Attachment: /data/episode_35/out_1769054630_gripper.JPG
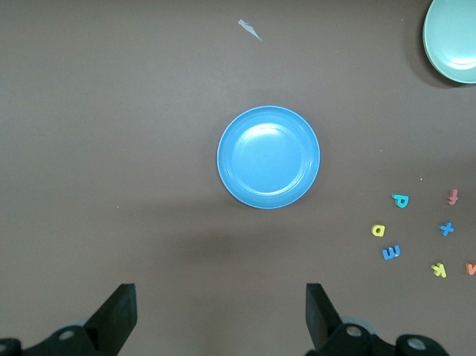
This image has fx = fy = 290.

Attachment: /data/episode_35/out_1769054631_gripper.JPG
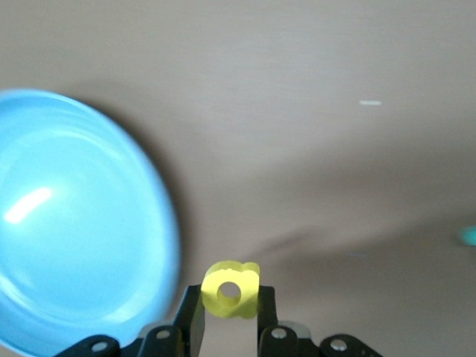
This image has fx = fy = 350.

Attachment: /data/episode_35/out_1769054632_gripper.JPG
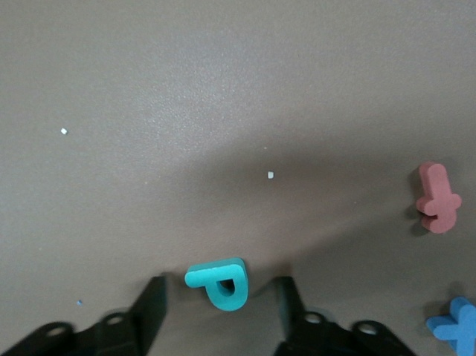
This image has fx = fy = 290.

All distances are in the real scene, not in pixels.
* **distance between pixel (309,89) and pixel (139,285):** 13.5 centimeters.
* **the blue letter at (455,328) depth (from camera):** 14.3 centimeters.
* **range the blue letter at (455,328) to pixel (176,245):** 14.7 centimeters.
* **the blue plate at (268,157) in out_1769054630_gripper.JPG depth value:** 56.5 centimeters.
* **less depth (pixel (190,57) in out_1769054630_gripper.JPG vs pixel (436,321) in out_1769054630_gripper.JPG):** Pixel (190,57) in out_1769054630_gripper.JPG.
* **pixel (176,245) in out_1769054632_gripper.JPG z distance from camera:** 15.2 centimeters.
